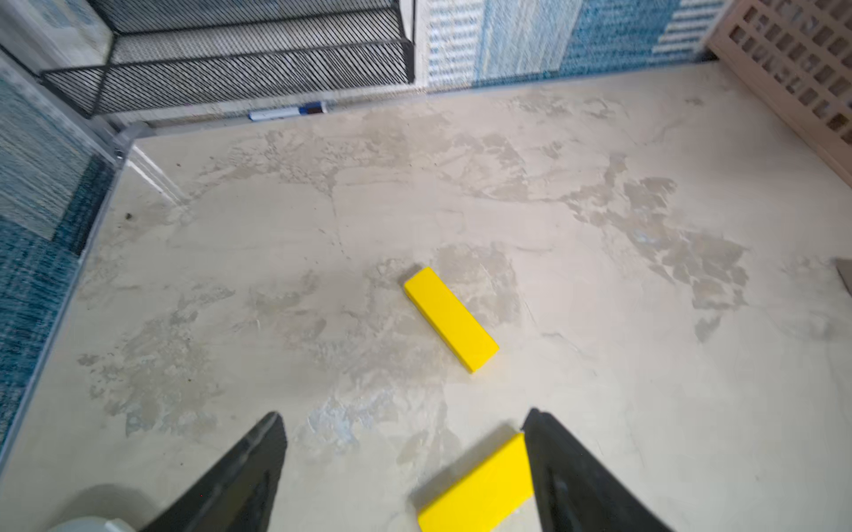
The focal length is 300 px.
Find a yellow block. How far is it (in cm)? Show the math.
Location: (454, 322)
Opposite edges: (414, 275), (486, 361)
Size in the image = √((486 - 414)² + (361 - 275)²) = 112 px
Real size ≈ 9.2 cm
Depth = focal length · real size / size in the image = 300 · 9.2 / 112 = 24.6 cm
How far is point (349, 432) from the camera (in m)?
0.231
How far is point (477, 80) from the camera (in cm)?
43.8
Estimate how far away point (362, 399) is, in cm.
24.2
